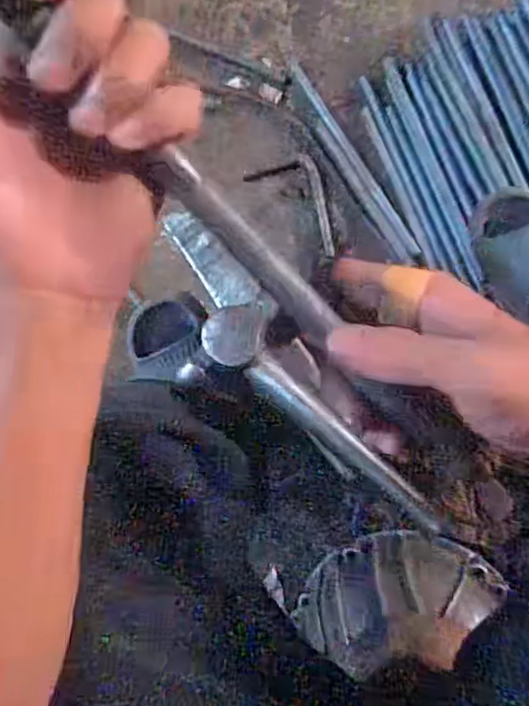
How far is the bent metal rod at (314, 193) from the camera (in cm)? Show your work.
Edges: (245, 174), (334, 256)
Real span ≈ 17.5 cm
Span in the image = √((334 - 245)² + (256 - 174)²) = 121 px
Focal length ≈ 630 px
Distance = focal length · real span / span in the image = 630 · 17.5 / 121 = 91.1 cm
